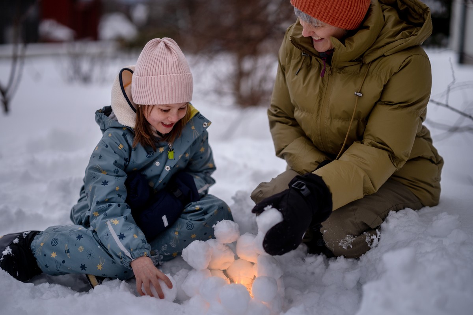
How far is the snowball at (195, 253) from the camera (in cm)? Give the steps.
Opposite edges: (181, 255), (212, 255)
True size ~ 12.1 cm
Size in pixels = 212 - 181 = 31 px
Focal length ~ 410 px
Distance = focal length * true size / size in pixels = 410 * 12.1 / 31 = 160.0 cm
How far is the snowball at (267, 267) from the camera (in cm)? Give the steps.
Opposite edges: (255, 270), (281, 270)
True size ~ 10.4 cm
Size in pixels = 281 - 255 = 26 px
Distance = focal length * true size / size in pixels = 410 * 10.4 / 26 = 164.0 cm
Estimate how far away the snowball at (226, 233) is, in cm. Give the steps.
Opposite edges: (213, 231), (239, 231)
True size ~ 10.7 cm
Size in pixels = 239 - 213 = 26 px
Distance = focal length * true size / size in pixels = 410 * 10.7 / 26 = 168.7 cm
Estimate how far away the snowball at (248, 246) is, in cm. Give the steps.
Opposite edges: (247, 233), (247, 261)
True size ~ 11.6 cm
Size in pixels = 261 - 233 = 28 px
Distance = focal length * true size / size in pixels = 410 * 11.6 / 28 = 169.9 cm
